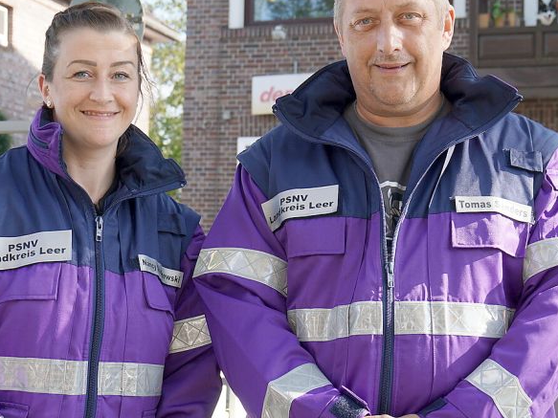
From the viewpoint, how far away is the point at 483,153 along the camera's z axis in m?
2.94

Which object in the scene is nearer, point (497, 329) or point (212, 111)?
point (497, 329)

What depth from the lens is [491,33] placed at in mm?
13872

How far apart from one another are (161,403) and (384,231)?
0.82 m

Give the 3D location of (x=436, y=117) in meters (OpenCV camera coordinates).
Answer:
(0.48, -0.28, 3.07)

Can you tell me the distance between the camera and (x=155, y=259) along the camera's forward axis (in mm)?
2997

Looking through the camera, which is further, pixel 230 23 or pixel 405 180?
pixel 230 23

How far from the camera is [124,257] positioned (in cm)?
292

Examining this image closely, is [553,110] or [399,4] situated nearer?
[399,4]

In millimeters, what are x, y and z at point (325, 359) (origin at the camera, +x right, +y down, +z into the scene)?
(130, 416, 2825)

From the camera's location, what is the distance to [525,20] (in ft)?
46.4

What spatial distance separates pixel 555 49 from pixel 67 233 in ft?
38.5

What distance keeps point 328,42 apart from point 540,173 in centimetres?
1241

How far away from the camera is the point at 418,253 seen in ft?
9.18

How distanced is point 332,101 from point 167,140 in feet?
118

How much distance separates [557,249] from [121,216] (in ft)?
4.11

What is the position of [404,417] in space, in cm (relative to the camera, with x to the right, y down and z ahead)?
(33, 54, 265)

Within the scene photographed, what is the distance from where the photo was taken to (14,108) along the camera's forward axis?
2089 cm

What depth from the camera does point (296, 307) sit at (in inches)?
114

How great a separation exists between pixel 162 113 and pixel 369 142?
3511 centimetres

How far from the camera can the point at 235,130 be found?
1556 centimetres
